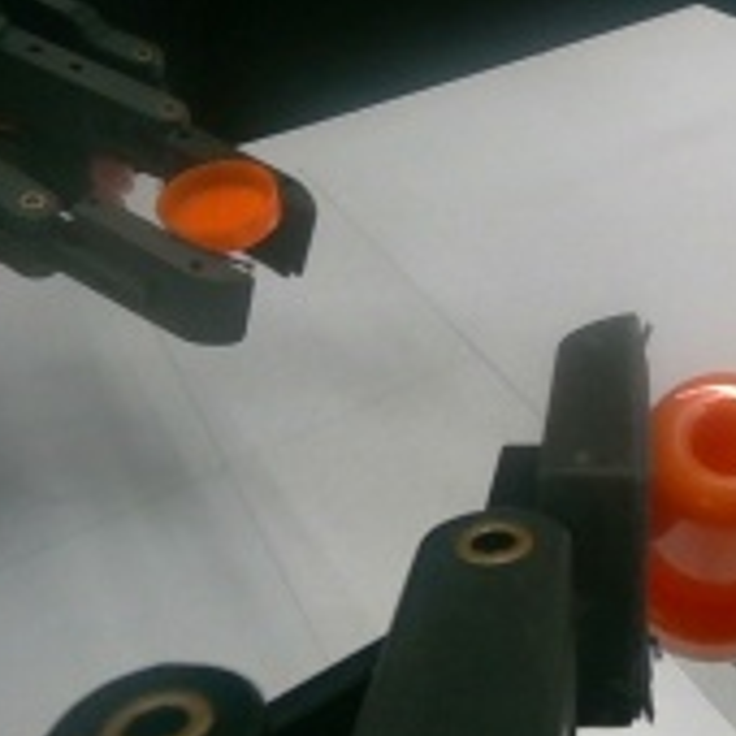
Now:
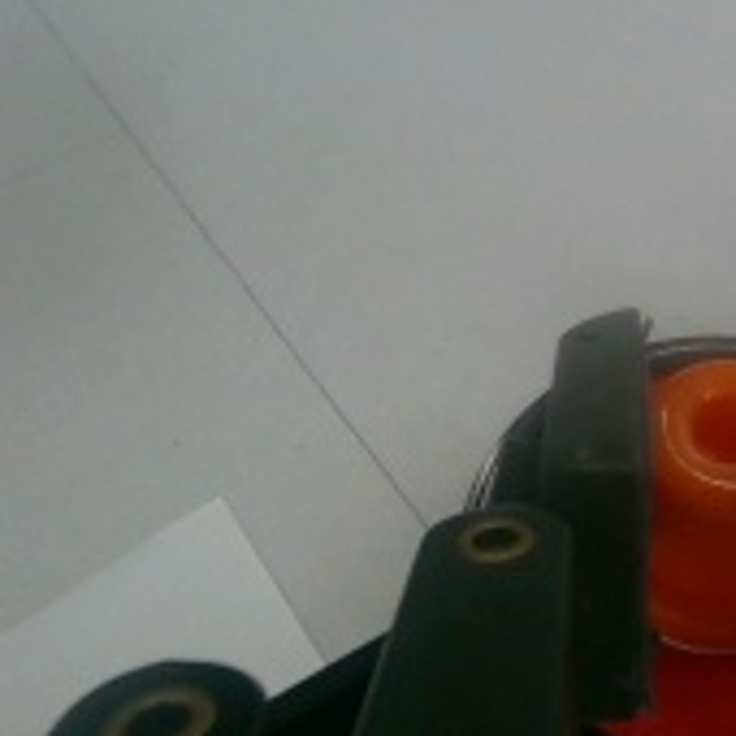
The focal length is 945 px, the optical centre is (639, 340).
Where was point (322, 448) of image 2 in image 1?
hidden
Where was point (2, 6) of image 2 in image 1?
[394, 286]
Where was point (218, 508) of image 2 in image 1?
hidden
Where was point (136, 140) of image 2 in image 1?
[487, 362]
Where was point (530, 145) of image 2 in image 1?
[714, 367]
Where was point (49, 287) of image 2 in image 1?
[454, 439]
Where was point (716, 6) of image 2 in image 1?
out of view
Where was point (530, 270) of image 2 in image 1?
hidden
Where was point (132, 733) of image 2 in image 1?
on the gripper
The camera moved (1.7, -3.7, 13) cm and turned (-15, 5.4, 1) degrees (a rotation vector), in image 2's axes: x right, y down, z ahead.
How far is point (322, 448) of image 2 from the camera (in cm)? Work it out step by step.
Same point in image 1: hidden, so can't triangulate
Estimated depth ≈ 14.6 cm
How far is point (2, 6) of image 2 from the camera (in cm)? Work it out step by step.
Same point in image 1: (394, 286)
Lens distortion: too large to triangulate
Estimated depth ≈ 22.2 cm
